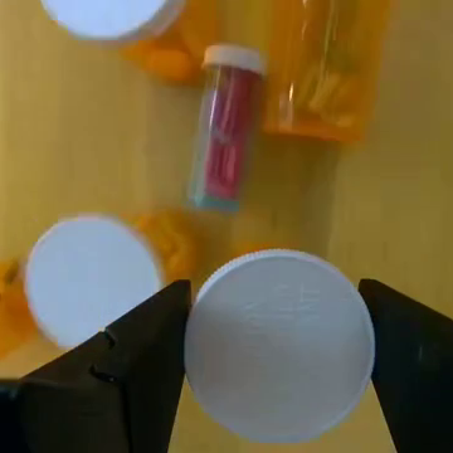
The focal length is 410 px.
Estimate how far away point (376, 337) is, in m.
0.09
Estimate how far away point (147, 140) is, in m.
0.20
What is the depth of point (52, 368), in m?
0.06
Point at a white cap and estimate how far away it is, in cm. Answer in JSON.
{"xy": [279, 327], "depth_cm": 9.0}
